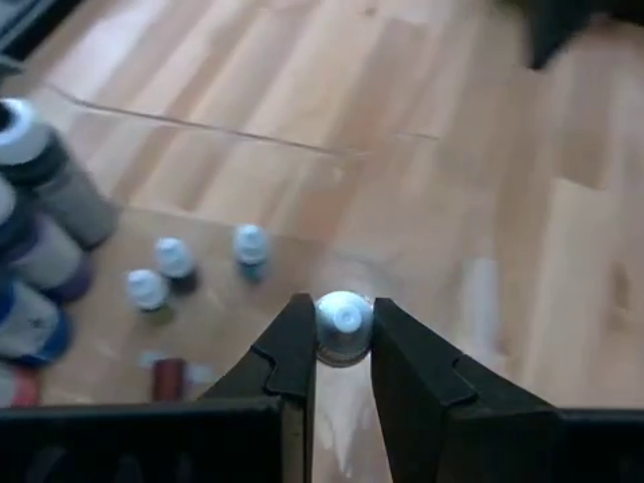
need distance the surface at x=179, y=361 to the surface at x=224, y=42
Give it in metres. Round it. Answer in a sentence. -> The straight-line distance between the surface at x=179, y=361 and the surface at x=224, y=42 is 0.26 m.
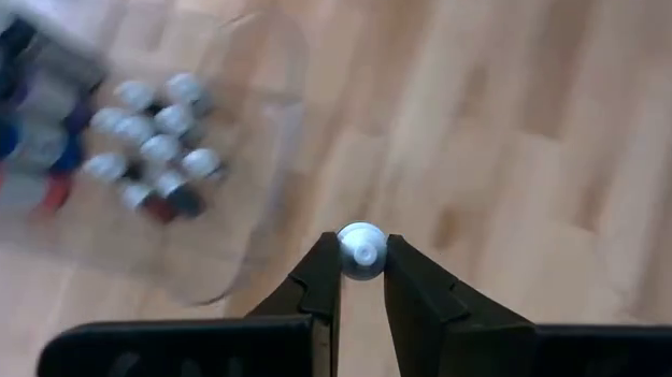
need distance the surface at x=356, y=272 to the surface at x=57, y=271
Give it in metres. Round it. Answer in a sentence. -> The straight-line distance between the surface at x=356, y=272 and the surface at x=57, y=271 is 0.32 m.
